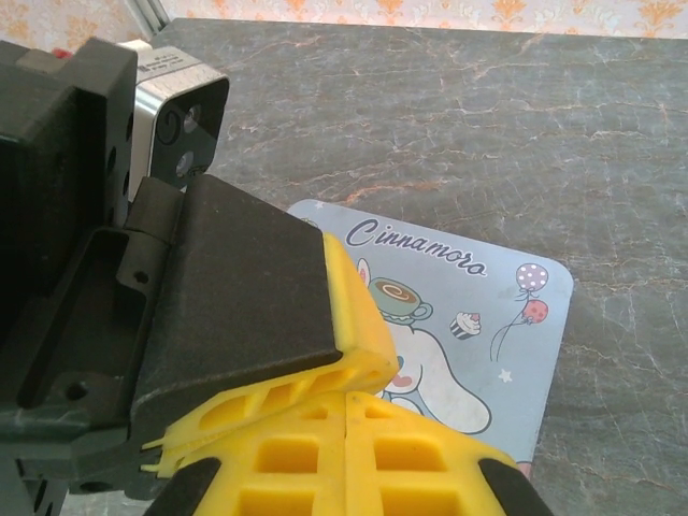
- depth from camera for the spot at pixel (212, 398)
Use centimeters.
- About 6.9 centimeters
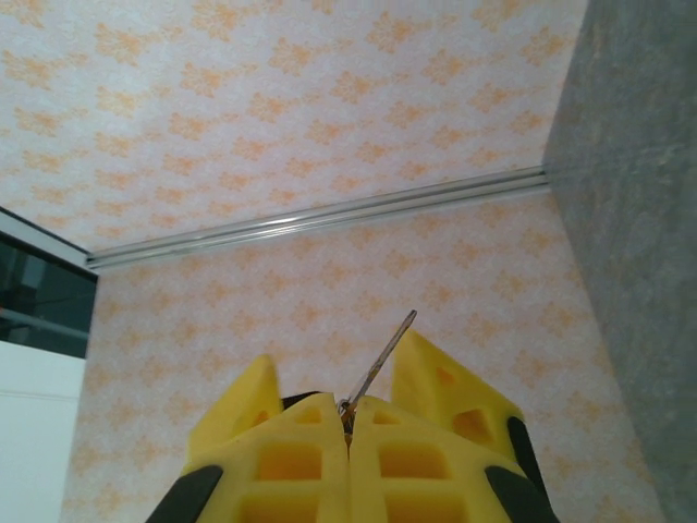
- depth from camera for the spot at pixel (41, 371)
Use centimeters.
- About 197.7 centimeters
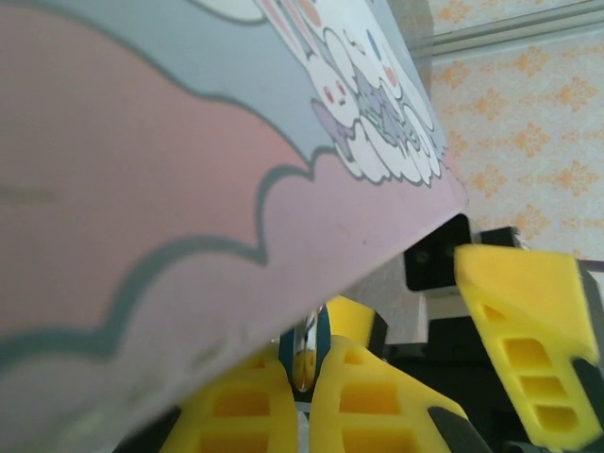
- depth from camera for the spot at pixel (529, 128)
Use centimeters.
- About 62.5 centimeters
